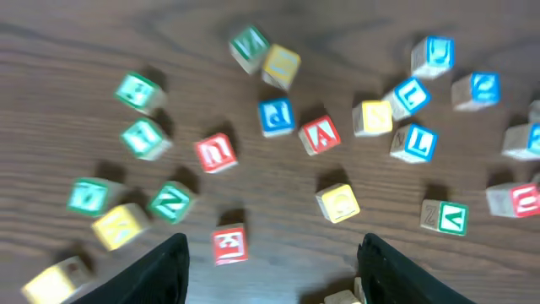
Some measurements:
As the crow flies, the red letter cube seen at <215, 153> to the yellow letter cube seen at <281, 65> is 10.9 cm.
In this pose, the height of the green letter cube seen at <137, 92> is 3.0 cm.
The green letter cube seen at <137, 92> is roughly 3.1 cm across.
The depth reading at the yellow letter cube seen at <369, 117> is 27.6 cm.
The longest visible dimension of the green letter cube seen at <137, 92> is 4.3 cm.
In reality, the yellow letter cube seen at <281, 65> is 3.3 cm wide.
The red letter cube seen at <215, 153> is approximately 3.2 cm in width.
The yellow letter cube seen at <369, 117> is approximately 3.8 cm in width.
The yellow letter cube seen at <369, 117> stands 3.1 cm high.
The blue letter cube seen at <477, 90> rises 3.0 cm from the tabletop.
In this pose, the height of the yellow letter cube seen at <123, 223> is 3.1 cm.
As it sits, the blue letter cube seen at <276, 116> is 3.0 cm tall.
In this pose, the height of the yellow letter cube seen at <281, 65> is 3.1 cm.
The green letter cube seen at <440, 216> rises 3.0 cm from the tabletop.
